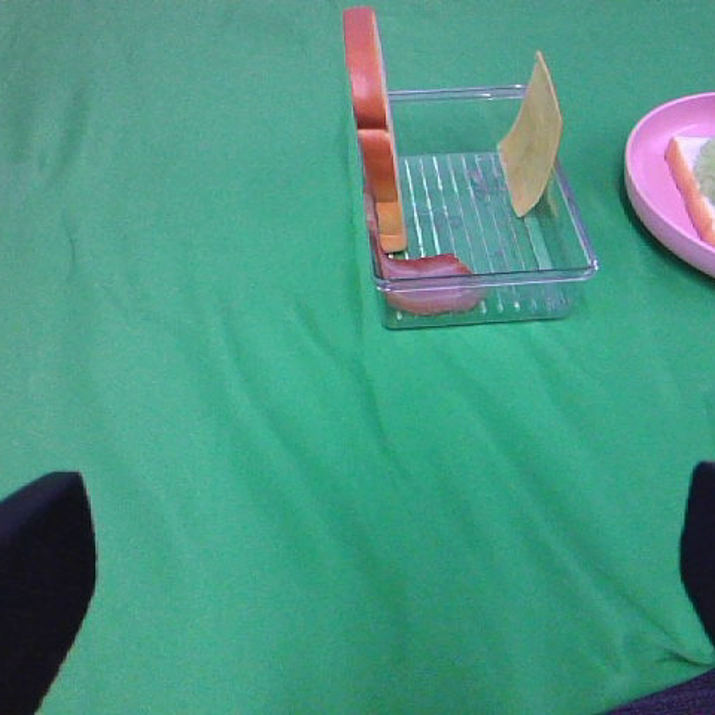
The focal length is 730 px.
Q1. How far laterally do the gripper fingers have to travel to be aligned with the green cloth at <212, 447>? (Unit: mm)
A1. left by 93

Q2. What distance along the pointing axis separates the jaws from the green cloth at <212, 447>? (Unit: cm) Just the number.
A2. 25.4

